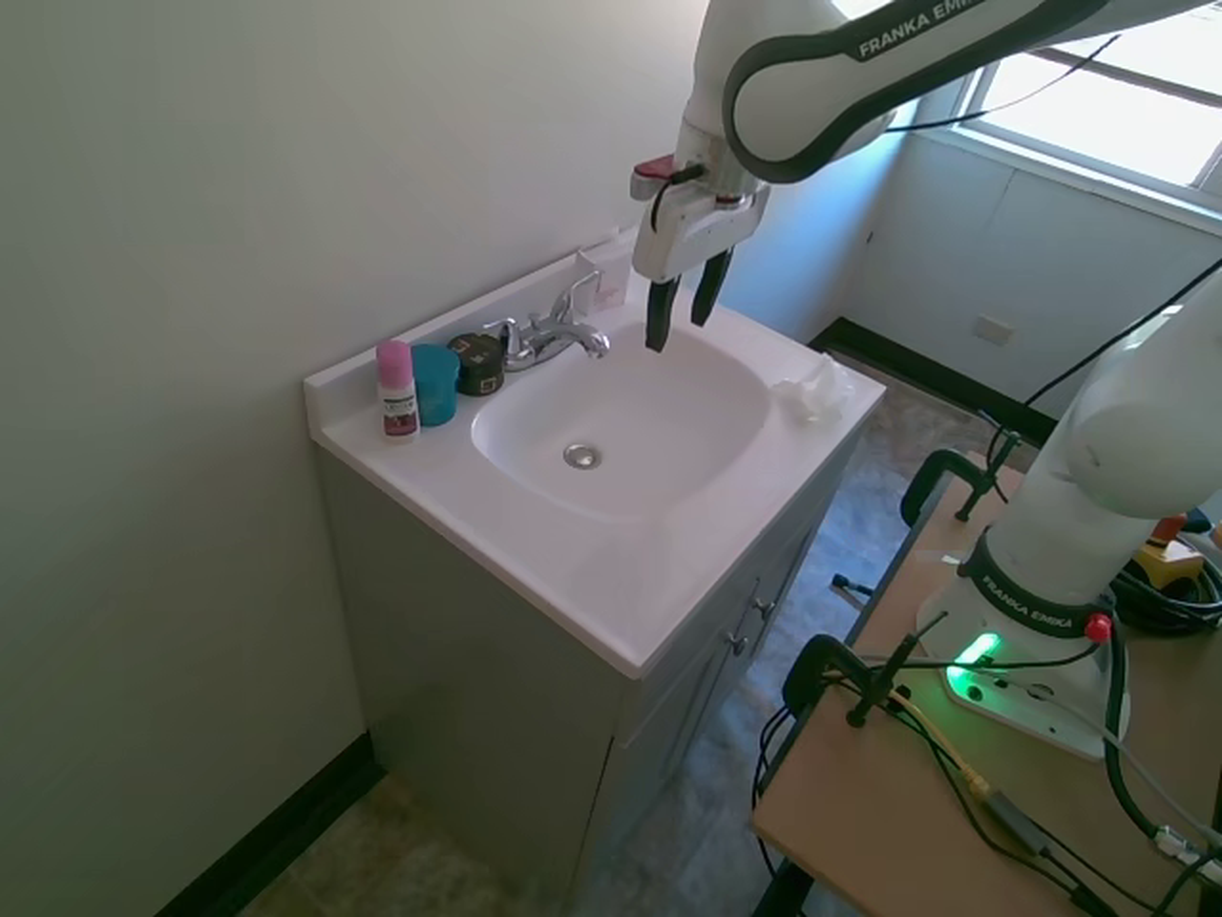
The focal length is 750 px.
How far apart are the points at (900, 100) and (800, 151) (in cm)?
7.1
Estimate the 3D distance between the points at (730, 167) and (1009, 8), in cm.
25.0
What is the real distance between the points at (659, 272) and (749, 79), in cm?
18.5
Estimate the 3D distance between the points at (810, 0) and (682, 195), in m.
0.17
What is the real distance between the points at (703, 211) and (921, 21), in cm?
24.5
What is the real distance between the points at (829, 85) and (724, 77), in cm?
13.9
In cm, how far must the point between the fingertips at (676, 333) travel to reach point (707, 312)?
4.5
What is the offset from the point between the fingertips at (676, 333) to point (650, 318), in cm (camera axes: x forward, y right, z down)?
-5.3, -3.2, -0.7
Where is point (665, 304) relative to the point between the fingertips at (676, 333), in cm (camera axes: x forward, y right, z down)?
-7.8, -1.8, -1.5
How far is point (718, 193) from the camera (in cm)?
69.5
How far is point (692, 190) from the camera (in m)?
0.68
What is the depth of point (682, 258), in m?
0.70
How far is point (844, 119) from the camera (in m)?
0.52
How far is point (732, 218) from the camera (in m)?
0.75
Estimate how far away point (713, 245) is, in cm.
74.2
